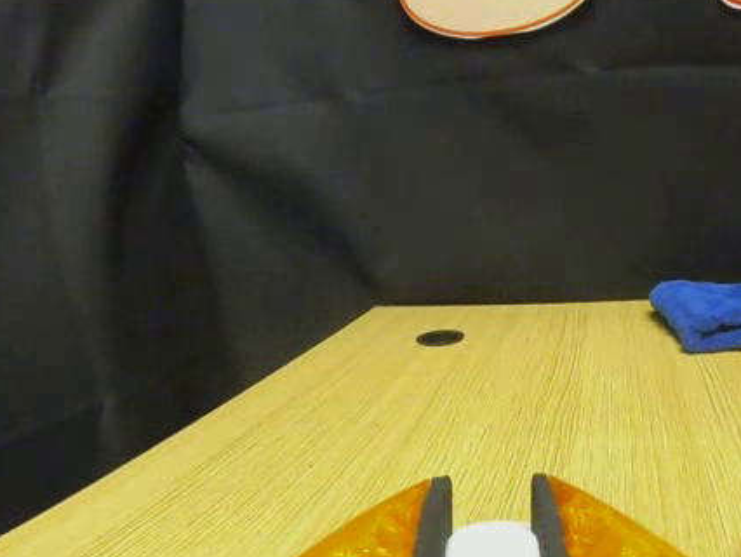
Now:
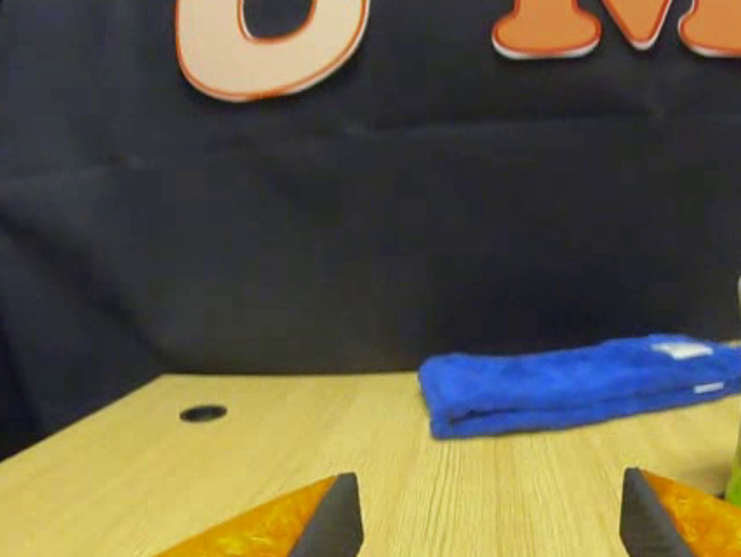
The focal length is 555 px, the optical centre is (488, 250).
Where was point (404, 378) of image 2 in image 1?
[628, 304]
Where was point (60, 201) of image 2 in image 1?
[275, 136]
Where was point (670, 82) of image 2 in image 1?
out of view
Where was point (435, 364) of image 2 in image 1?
[669, 287]
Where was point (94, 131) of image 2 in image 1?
[313, 68]
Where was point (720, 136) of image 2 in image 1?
out of view
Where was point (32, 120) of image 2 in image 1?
[238, 59]
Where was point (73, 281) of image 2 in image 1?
[288, 215]
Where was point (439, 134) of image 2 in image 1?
[673, 76]
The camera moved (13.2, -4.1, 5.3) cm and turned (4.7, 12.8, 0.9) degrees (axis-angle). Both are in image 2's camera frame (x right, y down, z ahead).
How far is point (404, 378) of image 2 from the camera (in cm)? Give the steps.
Match in image 1: (628, 304)
Lens distortion: too large to triangulate
Estimated depth: about 67.0 cm
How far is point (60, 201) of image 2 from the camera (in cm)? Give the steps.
Match in image 1: (275, 136)
Lens distortion: too large to triangulate
Estimated depth: about 58.4 cm
